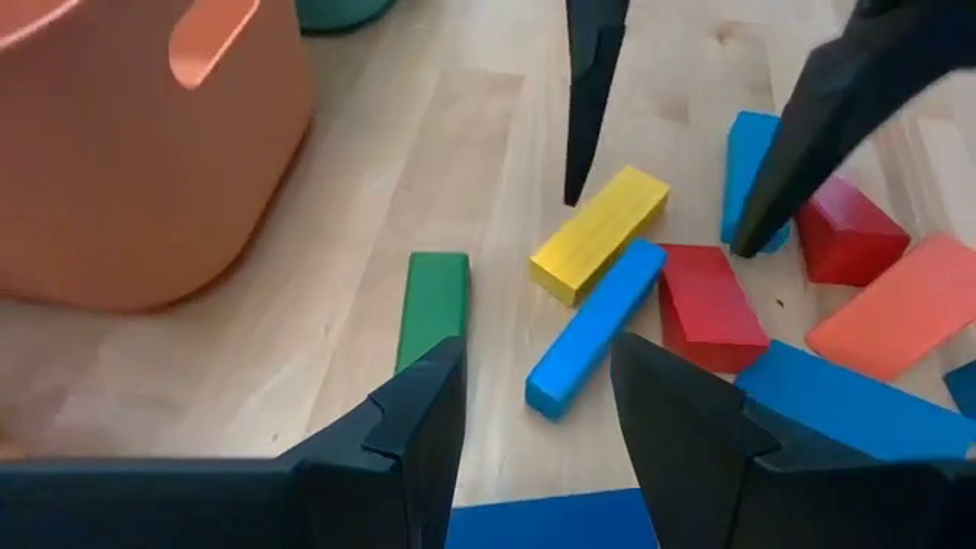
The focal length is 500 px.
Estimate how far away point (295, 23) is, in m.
0.21
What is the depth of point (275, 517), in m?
0.04
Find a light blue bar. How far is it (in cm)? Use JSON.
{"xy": [600, 322], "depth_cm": 17.5}
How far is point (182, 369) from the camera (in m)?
0.19
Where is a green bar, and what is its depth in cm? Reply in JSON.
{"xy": [435, 305], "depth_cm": 18.9}
